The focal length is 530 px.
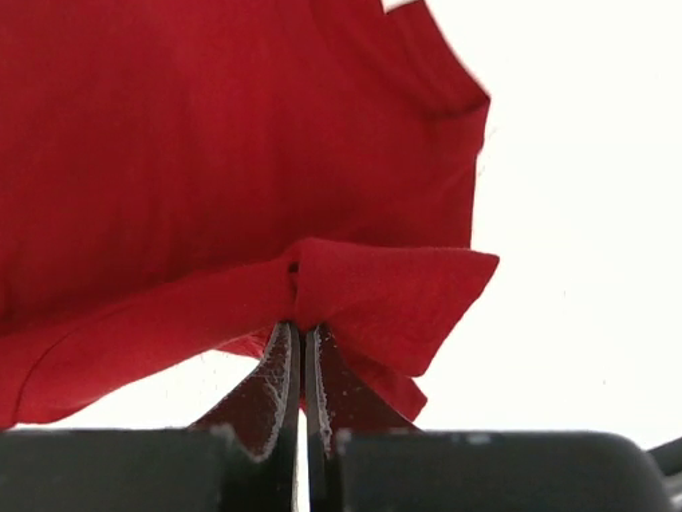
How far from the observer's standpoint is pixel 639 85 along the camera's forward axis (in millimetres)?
345

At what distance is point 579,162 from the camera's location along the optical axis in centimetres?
34.1

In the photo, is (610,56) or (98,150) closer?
(98,150)

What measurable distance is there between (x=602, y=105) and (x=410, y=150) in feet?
0.430

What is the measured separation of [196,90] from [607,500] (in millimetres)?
301

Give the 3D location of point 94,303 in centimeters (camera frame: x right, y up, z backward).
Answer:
(-14.1, -2.7, -29.1)

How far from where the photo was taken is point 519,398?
345 mm

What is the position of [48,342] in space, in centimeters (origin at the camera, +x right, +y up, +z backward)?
(-16.0, -4.7, -27.6)

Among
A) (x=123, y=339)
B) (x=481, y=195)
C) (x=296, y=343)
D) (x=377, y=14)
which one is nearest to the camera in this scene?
(x=296, y=343)

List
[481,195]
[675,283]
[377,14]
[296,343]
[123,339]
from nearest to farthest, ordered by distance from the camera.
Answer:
[296,343] < [123,339] < [377,14] < [481,195] < [675,283]

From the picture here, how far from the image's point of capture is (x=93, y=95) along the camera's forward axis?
0.287m

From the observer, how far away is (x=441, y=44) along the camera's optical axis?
31.5cm

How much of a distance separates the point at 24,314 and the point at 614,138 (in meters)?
0.375

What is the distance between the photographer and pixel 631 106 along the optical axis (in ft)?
1.131

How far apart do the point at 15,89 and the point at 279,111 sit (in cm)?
14.7

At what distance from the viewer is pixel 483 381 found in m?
0.340

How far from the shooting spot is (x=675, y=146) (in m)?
0.352

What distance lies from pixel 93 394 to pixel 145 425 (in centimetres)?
4.0

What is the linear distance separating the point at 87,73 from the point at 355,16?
6.17 inches

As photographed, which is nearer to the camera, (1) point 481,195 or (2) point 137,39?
(2) point 137,39

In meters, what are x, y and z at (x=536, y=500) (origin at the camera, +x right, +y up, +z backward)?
(0.012, -0.015, -0.032)

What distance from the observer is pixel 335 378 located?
10.1 cm

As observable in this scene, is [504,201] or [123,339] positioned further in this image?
[504,201]
